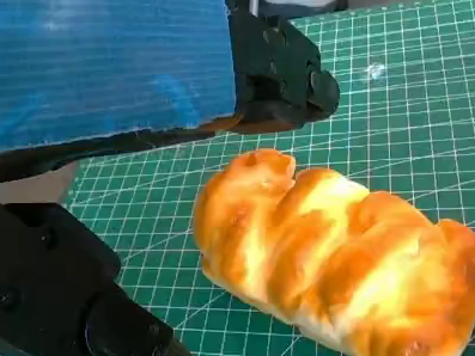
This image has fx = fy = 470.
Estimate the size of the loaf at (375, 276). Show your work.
Physical size ≈ 11.0 cm
Opposite edges: (203, 190), (472, 324)
Apparent size = √((472 − 203)² + (324 − 190)²) = 301 px
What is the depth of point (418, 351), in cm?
14.7
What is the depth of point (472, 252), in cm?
16.0
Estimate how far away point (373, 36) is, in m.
0.288
